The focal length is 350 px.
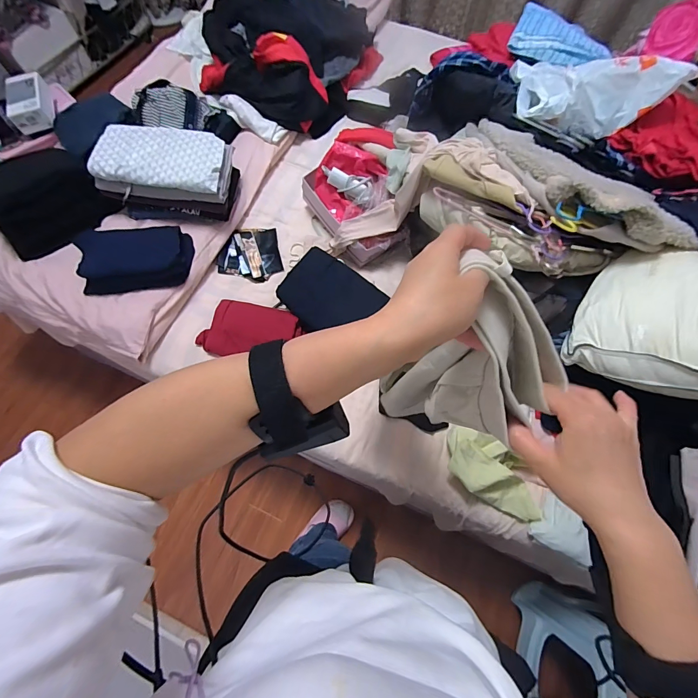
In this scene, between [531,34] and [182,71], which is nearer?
[531,34]

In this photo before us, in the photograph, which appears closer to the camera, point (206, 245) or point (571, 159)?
point (571, 159)

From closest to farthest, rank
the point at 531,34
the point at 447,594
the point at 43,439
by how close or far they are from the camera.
the point at 43,439 < the point at 447,594 < the point at 531,34

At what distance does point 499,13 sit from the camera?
192.9 cm

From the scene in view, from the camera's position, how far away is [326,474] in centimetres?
129.2

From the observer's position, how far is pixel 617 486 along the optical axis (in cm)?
24.9

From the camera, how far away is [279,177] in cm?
122.8

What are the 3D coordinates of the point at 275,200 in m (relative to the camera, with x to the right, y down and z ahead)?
(-0.248, -0.503, 1.194)

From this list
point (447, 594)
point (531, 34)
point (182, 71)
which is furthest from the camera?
point (182, 71)

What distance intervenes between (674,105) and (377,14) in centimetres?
128.6

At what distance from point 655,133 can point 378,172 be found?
2.384 ft

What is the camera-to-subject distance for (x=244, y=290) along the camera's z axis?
41.43 inches

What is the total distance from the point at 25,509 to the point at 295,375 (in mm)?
147

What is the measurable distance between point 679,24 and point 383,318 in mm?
1747

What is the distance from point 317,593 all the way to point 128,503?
0.738 ft

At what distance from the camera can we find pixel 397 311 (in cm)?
23.1

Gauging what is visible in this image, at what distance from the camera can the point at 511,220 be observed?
766mm

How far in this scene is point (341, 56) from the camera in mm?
1318

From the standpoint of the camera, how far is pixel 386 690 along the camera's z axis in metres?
0.191

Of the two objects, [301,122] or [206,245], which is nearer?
[206,245]

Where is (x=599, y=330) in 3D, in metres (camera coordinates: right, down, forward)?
(0.473, -0.034, 0.665)

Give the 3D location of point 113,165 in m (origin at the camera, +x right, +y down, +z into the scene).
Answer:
(-0.638, -0.496, 0.955)

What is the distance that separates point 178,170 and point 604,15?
7.212 feet
